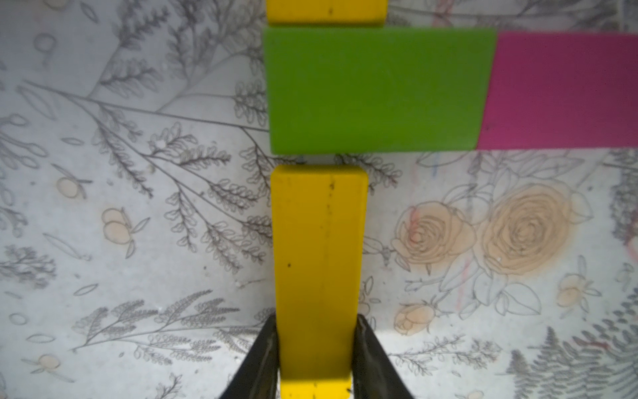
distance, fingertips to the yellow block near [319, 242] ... 4 centimetres
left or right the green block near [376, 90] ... right
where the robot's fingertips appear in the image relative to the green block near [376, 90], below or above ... below
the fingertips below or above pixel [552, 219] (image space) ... below
